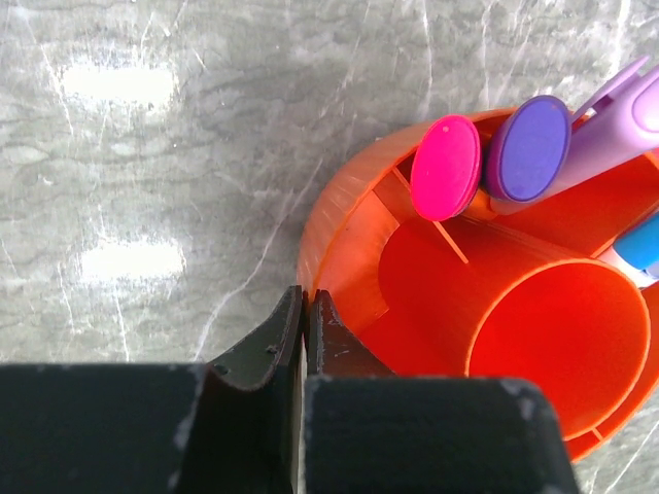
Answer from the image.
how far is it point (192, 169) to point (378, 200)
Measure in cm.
9.1 cm
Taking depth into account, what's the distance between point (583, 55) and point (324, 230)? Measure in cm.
20.2 cm
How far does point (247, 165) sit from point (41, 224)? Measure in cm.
9.9 cm
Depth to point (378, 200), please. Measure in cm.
19.6 cm
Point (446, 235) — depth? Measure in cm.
14.2 cm
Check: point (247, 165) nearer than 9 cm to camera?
no
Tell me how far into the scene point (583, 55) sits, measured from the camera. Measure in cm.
23.0 cm
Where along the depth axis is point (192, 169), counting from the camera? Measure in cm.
19.4 cm
